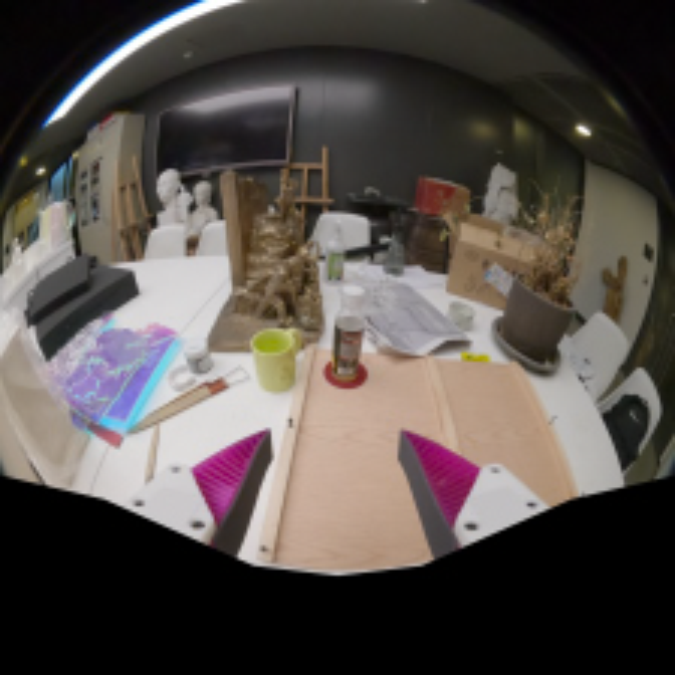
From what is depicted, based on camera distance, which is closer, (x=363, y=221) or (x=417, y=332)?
(x=417, y=332)

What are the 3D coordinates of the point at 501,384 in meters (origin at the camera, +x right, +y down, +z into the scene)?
(0.393, 0.116, 0.542)

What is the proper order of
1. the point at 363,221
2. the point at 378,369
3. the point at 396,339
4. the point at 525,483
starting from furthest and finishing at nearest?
1. the point at 363,221
2. the point at 396,339
3. the point at 378,369
4. the point at 525,483

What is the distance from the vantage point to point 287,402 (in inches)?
18.59

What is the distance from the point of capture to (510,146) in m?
1.74

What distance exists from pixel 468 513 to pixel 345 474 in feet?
1.09

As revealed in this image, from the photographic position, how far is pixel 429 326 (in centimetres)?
70.1

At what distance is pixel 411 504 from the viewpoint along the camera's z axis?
0.32 metres

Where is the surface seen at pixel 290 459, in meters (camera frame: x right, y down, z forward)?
(-0.072, 0.183, 0.357)

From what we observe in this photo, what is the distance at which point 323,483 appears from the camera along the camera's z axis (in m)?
0.34

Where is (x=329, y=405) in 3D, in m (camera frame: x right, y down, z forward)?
(-0.017, 0.127, 0.473)

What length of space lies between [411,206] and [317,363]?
2.22 m

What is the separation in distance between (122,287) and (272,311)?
628 mm

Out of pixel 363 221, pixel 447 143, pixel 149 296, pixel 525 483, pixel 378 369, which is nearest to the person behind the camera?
pixel 525 483

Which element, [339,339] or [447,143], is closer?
[339,339]

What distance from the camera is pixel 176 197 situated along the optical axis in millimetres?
1821

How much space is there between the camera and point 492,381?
1.801 feet

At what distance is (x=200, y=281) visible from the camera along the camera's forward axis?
2.880ft

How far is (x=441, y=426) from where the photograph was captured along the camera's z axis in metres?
0.44

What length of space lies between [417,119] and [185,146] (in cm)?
224.7

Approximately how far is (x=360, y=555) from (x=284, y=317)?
19.73 inches

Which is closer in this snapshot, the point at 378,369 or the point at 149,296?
the point at 378,369

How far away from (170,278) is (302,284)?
60.7 centimetres
